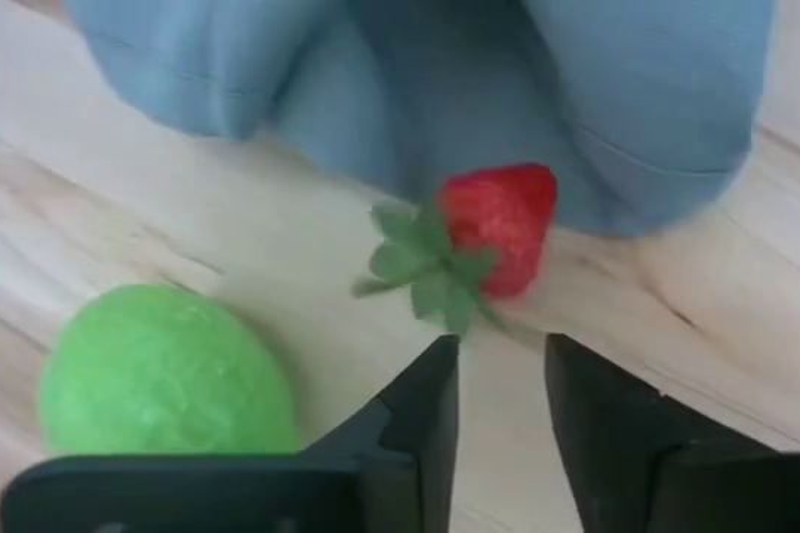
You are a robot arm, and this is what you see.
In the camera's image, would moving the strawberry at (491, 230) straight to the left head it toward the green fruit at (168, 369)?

Yes

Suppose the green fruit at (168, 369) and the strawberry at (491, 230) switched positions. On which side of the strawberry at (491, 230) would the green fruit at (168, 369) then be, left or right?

Right

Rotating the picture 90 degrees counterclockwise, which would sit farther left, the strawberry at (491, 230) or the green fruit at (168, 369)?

The strawberry

